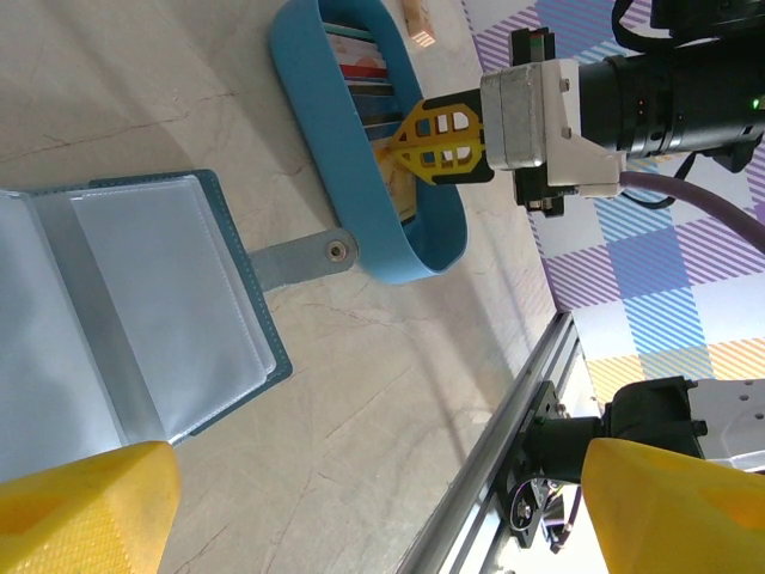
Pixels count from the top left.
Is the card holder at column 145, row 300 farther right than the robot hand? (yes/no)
No.
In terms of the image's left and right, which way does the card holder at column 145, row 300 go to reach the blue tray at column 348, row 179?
Right.
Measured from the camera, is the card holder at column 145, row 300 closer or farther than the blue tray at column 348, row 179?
Closer.
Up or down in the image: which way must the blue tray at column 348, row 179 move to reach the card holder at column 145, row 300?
Down.
